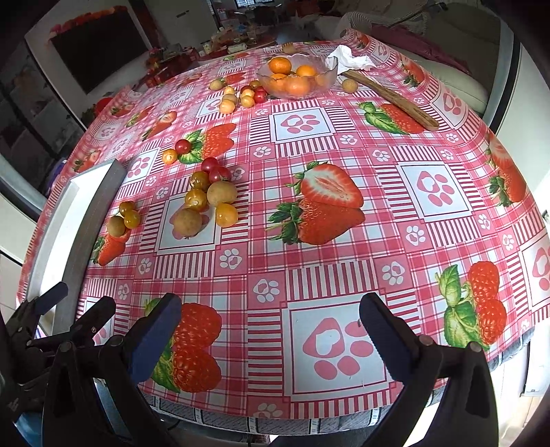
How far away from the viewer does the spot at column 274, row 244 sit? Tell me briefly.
Somewhere near 0.169 metres.
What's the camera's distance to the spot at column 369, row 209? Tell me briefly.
Close to 0.165 metres.
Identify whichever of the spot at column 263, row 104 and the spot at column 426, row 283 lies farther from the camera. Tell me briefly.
The spot at column 263, row 104 is further away.
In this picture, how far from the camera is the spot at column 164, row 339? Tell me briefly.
Roughly 0.078 metres from the viewpoint.
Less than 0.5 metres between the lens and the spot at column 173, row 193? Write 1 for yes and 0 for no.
1
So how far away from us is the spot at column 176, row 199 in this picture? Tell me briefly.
0.219 metres from the camera.
